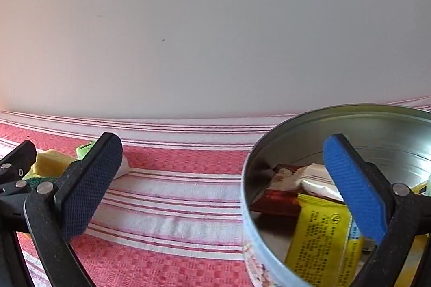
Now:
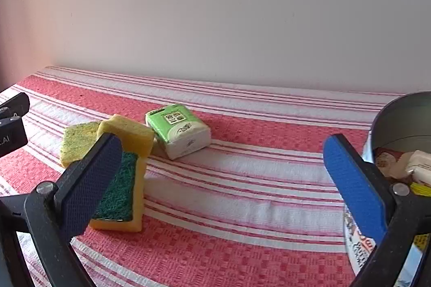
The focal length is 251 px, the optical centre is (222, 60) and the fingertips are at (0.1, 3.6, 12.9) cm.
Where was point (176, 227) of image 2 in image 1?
[96, 238]
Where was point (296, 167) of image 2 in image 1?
[202, 188]
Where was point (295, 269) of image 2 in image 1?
[192, 273]
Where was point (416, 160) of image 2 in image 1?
[305, 172]
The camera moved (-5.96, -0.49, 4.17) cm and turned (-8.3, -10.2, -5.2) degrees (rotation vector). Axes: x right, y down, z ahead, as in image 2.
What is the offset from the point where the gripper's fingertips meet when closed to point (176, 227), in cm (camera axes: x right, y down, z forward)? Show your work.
In image 1: (96, 238)
Lens distortion: too large to triangulate
Estimated depth ~ 16.3 cm
Right of the camera ~ -3.6 cm
Down from the camera ~ 13.1 cm
From the fingertips = (right, down, depth) - fingertips = (-3.6, 13.1, 16.3) - (0.1, 3.6, 12.9) = (-3.7, 9.5, 3.4) cm
Between the fingers? no
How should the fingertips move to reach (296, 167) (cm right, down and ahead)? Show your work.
In image 1: (202, 188)
Lens distortion: too large to triangulate
Estimated depth ~ 22.4 cm
Right of the camera ~ 7.4 cm
Down from the camera ~ 10.6 cm
From the fingertips = (right, down, depth) - fingertips = (7.4, 10.6, 22.4) - (0.1, 3.6, 12.9) = (7.3, 7.0, 9.5) cm
Between the fingers? no
